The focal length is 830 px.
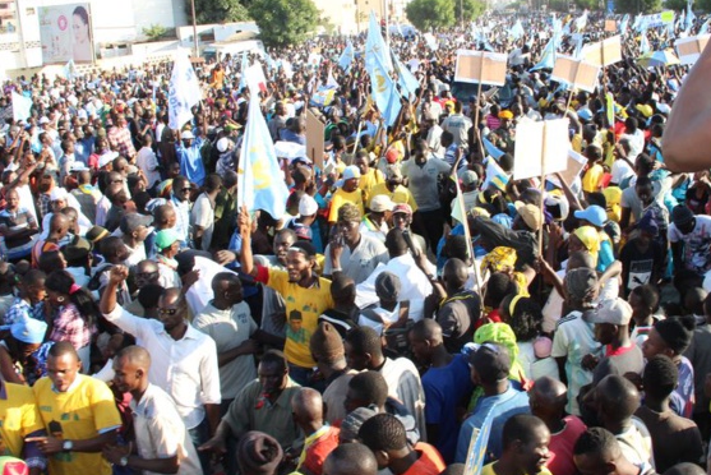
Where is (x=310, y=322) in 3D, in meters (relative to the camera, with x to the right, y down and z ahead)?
(-0.29, 0.55, 5.40)

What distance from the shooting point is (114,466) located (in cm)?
451

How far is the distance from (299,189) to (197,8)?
5911 centimetres

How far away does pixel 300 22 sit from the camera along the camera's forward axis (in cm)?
5115

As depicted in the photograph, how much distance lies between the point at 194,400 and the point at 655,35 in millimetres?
33662

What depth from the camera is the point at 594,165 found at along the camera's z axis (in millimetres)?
8802

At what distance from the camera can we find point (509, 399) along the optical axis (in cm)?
398

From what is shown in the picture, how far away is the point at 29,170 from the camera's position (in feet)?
31.4

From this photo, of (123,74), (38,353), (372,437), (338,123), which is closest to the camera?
(372,437)

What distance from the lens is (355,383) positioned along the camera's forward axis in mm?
3877

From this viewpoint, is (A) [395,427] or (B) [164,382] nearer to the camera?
(A) [395,427]

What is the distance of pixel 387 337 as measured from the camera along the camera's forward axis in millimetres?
5117

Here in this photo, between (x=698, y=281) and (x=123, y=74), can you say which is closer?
(x=698, y=281)

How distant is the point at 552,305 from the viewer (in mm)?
5522

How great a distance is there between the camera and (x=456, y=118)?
38.9 ft

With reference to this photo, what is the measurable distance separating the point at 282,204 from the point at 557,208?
2.32 metres

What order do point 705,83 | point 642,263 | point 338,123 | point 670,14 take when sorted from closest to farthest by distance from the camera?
point 705,83, point 642,263, point 338,123, point 670,14

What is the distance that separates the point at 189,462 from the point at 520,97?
12.5 meters

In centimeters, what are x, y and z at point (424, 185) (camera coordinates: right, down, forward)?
(73, -55, 873)

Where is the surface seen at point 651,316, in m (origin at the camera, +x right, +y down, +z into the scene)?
(1.88, 0.50, 5.19)

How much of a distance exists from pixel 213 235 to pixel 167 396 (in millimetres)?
3916

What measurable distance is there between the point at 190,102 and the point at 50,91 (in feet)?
52.4
